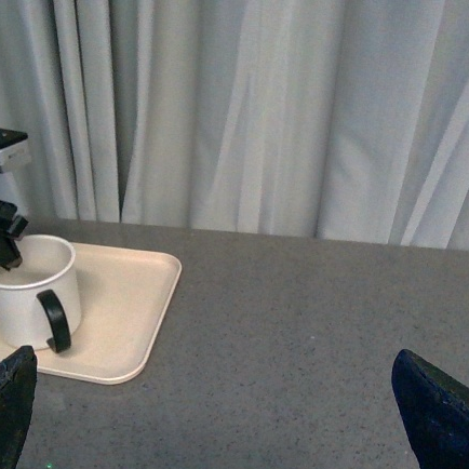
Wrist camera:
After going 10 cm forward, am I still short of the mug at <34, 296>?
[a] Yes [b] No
[a] Yes
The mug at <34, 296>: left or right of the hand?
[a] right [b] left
[b] left
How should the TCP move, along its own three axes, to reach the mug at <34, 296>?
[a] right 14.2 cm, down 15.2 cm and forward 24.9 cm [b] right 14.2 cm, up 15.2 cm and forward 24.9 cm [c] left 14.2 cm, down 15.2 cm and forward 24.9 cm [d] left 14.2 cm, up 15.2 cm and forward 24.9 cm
[c] left 14.2 cm, down 15.2 cm and forward 24.9 cm
